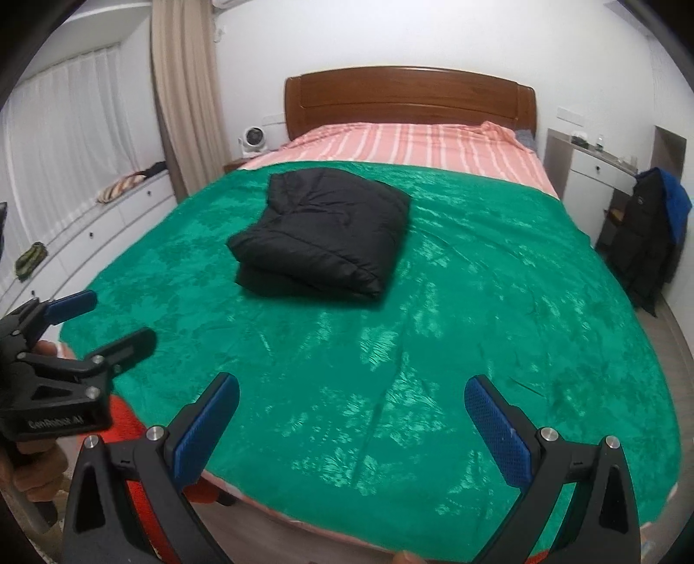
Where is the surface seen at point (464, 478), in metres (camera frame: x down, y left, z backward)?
(0.194, -0.123, -0.219)

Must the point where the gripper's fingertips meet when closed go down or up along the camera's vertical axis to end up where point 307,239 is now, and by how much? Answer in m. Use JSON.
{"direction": "up", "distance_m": 0.116}

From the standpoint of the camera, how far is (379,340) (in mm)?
370

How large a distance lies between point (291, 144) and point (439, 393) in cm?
195.2

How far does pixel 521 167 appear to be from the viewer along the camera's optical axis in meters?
1.135

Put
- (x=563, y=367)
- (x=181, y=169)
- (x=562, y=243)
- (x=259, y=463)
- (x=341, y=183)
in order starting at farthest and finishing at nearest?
(x=181, y=169)
(x=562, y=243)
(x=341, y=183)
(x=563, y=367)
(x=259, y=463)

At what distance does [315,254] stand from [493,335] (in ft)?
0.943

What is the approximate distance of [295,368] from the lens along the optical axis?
0.343 metres

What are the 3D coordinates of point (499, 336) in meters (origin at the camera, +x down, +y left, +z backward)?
(0.060, -0.224, -0.356)

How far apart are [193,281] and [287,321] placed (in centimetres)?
26.1

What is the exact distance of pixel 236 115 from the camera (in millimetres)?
1928

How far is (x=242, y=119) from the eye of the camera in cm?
194.7

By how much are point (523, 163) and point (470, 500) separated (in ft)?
5.332

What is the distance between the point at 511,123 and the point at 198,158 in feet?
8.272

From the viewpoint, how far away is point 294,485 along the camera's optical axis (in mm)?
228

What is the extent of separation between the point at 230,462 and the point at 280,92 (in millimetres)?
2431

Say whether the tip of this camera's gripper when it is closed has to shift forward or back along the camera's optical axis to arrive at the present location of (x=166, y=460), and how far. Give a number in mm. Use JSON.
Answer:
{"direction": "back", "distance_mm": 72}

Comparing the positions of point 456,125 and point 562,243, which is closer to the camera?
point 562,243

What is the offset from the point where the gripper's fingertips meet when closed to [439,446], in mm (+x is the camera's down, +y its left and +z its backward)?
(129, -98, -123)

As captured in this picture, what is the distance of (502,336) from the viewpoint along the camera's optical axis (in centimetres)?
35.6

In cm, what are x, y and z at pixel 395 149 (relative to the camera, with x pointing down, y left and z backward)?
(-80.7, -25.0, -128.9)

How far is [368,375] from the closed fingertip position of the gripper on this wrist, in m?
0.212

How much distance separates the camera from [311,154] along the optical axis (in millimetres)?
1324

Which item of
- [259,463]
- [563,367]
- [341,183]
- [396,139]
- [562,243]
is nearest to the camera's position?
[259,463]

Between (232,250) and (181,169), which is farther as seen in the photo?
(181,169)

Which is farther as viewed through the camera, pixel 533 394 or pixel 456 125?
pixel 456 125

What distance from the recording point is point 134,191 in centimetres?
146.1
